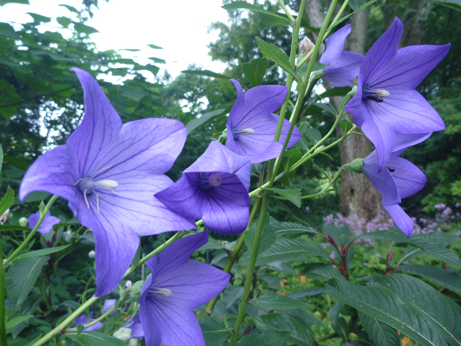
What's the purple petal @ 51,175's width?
Somewhere near 20 millimeters.
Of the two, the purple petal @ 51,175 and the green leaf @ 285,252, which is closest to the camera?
Closer: the purple petal
